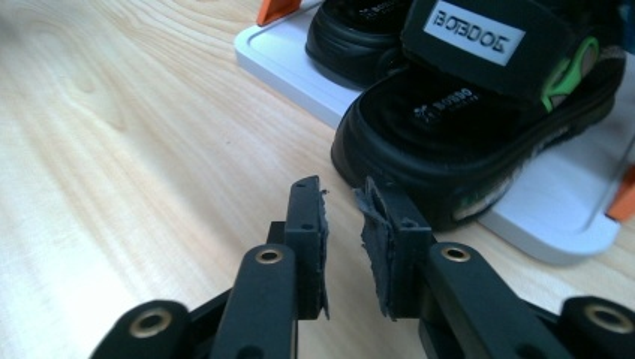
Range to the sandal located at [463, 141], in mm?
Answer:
126 mm
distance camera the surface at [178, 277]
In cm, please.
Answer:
13.7 cm
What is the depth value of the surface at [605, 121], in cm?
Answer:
17.9 cm
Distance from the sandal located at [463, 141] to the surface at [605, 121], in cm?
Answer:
11.7 cm
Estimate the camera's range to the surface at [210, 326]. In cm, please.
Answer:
6.4 cm
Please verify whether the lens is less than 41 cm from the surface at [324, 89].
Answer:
Yes
